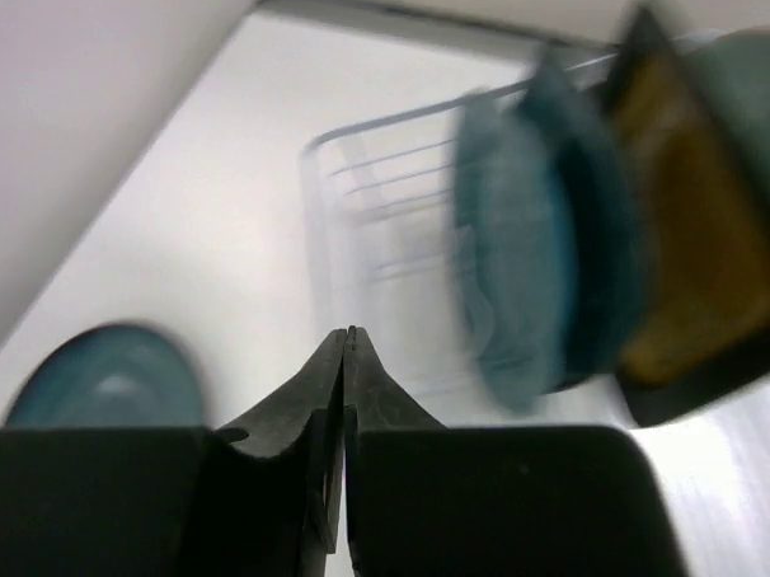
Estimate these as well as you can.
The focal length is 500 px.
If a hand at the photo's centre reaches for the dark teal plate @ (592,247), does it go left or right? right
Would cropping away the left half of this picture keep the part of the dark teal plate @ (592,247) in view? yes
